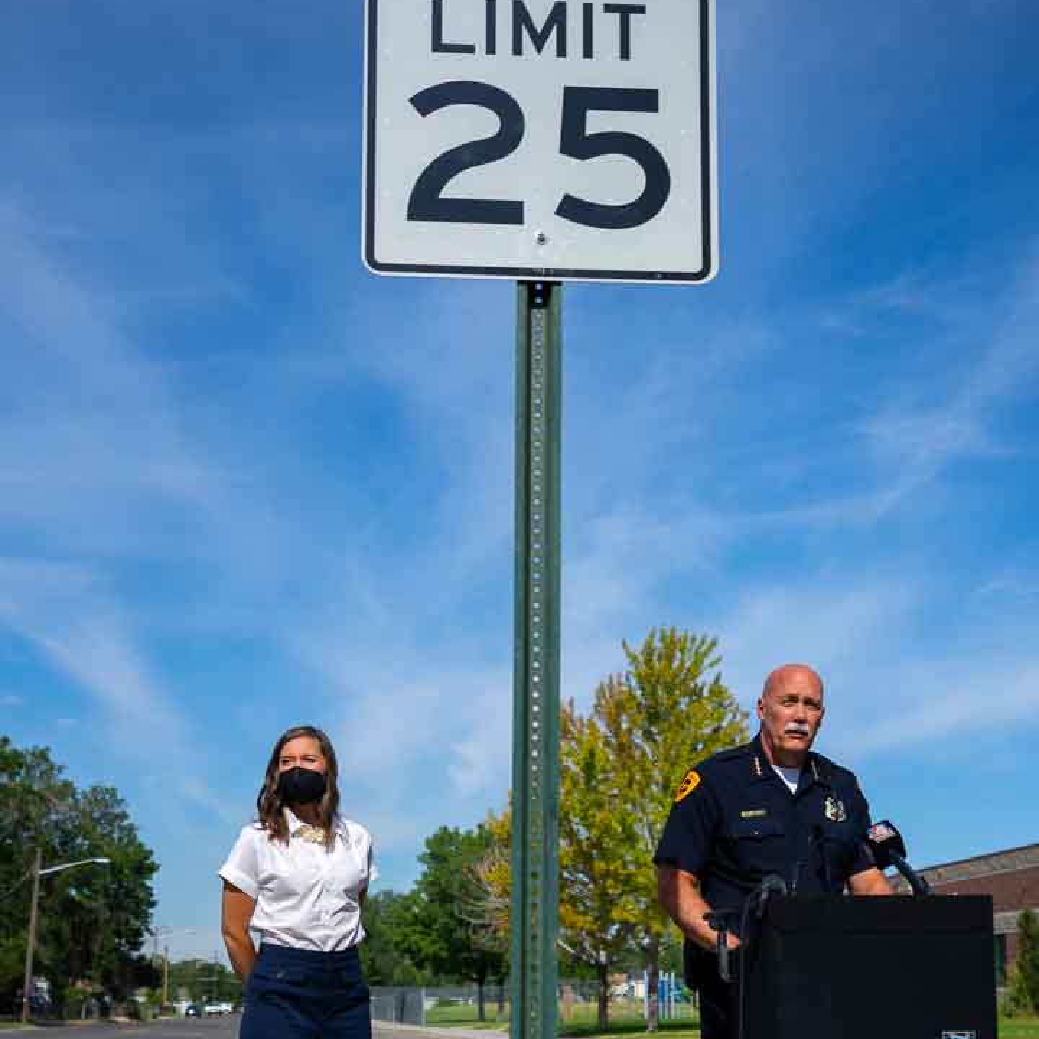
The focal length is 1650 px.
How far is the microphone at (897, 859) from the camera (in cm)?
459.2
